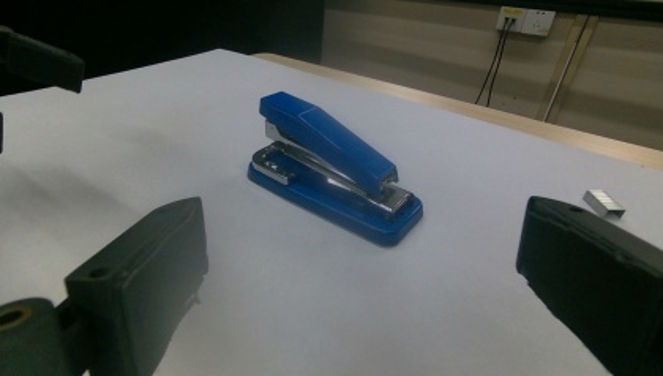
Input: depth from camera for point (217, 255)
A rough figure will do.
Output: 8 inches
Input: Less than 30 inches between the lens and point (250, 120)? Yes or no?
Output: yes
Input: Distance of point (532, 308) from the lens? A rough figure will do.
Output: 7 inches
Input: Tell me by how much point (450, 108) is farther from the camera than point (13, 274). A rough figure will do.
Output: 10 inches
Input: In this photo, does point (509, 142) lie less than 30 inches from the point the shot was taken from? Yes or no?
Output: yes
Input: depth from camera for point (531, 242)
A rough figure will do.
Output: 3 inches
